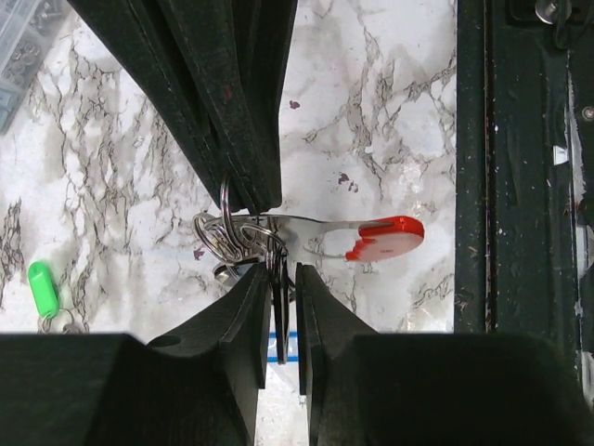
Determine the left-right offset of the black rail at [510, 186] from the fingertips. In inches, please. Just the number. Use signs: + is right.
7.2
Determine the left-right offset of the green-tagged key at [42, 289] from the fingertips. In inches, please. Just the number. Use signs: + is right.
-8.1
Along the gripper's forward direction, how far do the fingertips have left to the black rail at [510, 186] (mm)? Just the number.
137
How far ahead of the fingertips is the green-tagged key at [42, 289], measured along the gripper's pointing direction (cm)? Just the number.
7.1
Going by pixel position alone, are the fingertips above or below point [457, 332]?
above
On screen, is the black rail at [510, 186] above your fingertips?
yes
